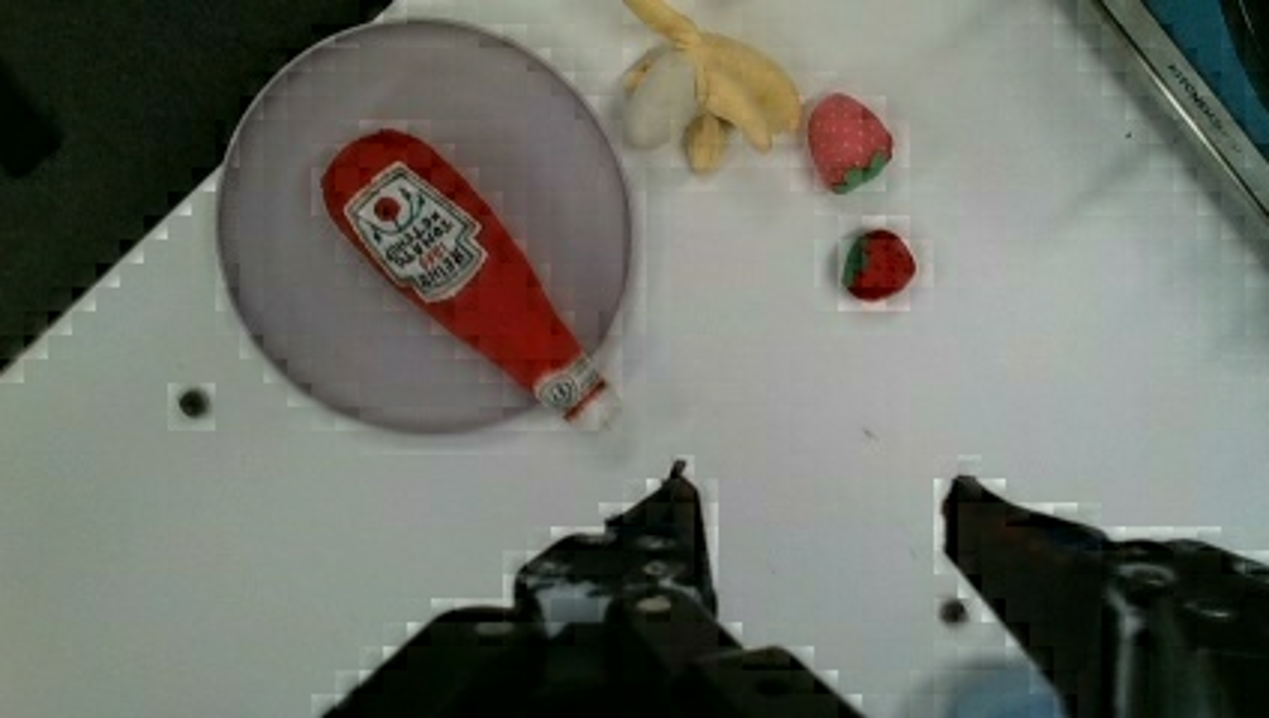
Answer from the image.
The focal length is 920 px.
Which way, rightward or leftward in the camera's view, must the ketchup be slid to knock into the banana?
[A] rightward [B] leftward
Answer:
[A]
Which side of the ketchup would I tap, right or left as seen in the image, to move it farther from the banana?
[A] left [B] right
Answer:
[B]
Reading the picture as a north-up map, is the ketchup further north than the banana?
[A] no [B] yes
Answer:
[A]
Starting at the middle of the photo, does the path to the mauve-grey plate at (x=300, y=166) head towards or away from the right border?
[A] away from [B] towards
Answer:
[A]
